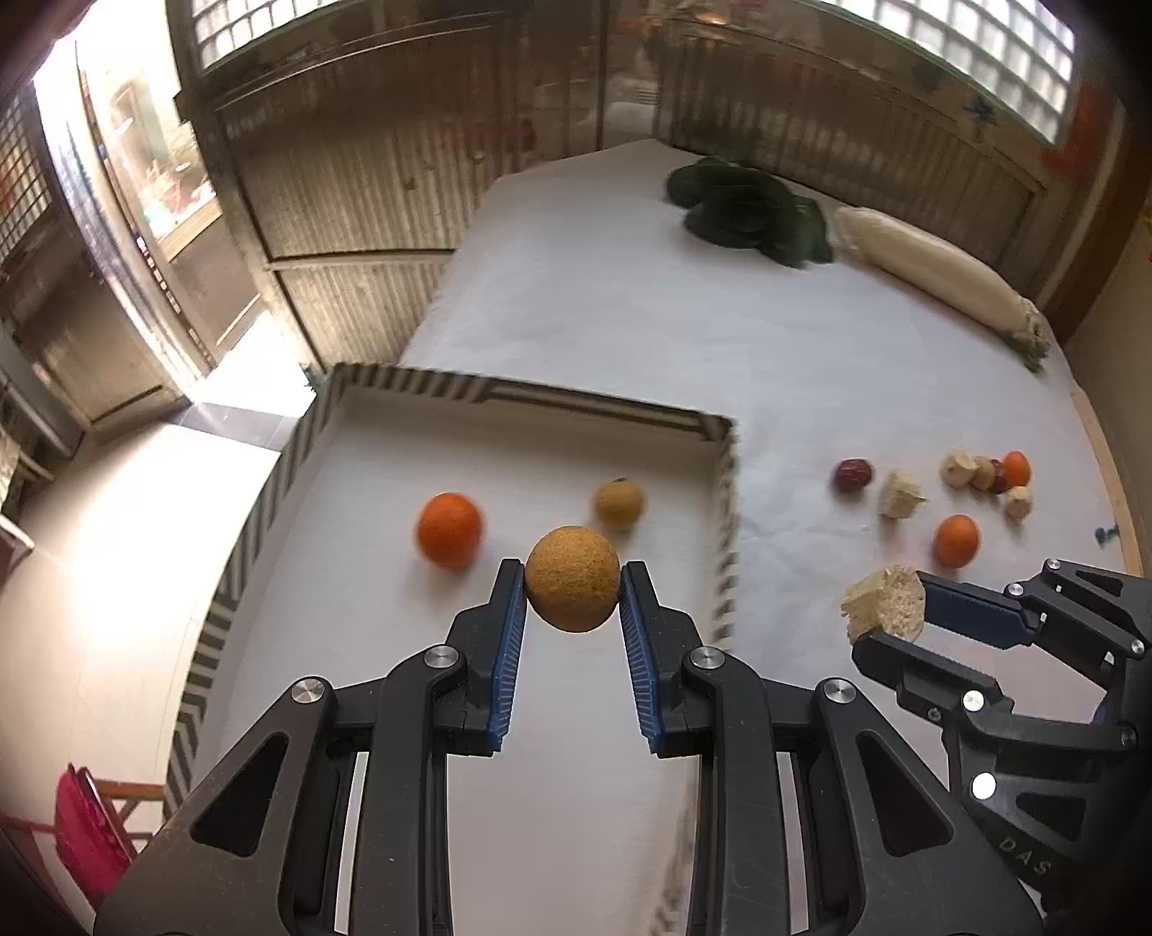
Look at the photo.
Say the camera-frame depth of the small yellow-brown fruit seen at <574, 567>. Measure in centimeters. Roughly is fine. 11 cm
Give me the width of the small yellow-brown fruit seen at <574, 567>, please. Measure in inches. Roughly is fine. 1 in
